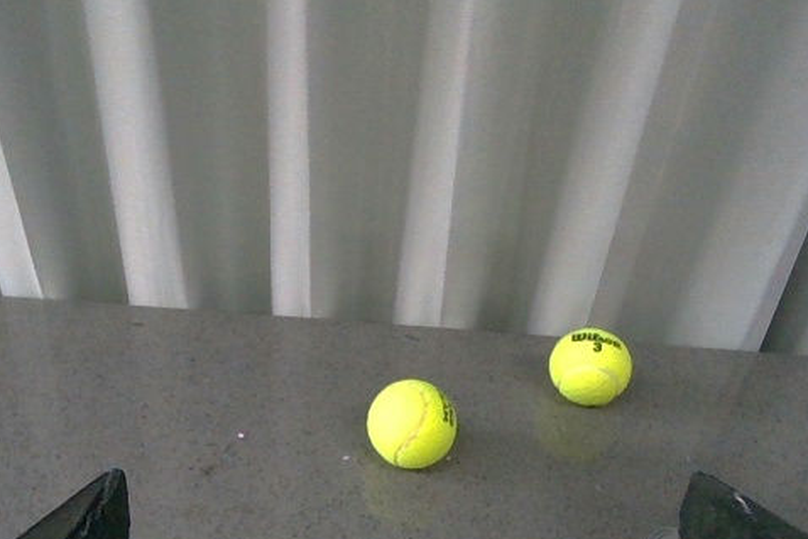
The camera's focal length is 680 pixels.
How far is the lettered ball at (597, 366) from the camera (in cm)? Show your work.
Physical span ≈ 6.7 cm
Endpoints: (550, 366), (631, 366)
Span in pixels = 631 − 550 = 81 px
Distance = focal length × physical span / span in pixels = 680 × 6.7 / 81 = 56.2 cm
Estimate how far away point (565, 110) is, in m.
0.599
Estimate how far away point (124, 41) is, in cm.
57.0
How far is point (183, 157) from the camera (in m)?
0.637
